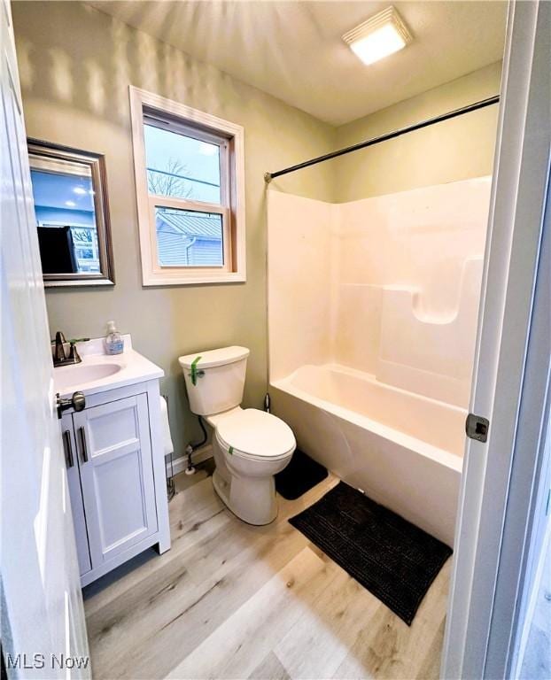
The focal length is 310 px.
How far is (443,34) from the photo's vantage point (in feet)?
5.20

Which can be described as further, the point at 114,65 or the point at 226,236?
the point at 226,236

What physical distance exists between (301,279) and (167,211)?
110cm

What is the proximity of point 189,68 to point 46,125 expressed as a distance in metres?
0.86

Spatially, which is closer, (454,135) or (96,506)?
(96,506)

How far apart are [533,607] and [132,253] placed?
2.20 m

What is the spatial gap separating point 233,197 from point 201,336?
0.94m

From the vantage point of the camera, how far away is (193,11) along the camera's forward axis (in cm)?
143

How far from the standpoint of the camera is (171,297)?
1838 mm

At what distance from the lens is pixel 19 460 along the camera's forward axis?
311 mm

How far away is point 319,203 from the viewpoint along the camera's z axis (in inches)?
97.9

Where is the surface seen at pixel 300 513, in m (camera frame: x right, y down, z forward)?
(0.14, 0.96, 1.70)

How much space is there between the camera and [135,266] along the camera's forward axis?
1.69m

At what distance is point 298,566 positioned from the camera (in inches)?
55.2

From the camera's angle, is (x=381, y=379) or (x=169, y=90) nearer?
(x=169, y=90)

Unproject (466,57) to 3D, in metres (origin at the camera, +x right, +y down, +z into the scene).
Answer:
(1.08, -1.60, 1.75)

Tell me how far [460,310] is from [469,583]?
1.59m

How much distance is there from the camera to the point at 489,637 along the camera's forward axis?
0.73 m

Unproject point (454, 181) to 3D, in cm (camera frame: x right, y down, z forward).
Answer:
(116, -103, 200)

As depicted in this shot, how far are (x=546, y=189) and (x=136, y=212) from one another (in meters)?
1.70

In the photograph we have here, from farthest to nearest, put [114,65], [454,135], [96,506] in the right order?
[454,135], [114,65], [96,506]

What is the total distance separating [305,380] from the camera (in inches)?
98.4

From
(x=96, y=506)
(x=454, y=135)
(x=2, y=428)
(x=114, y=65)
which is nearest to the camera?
(x=2, y=428)
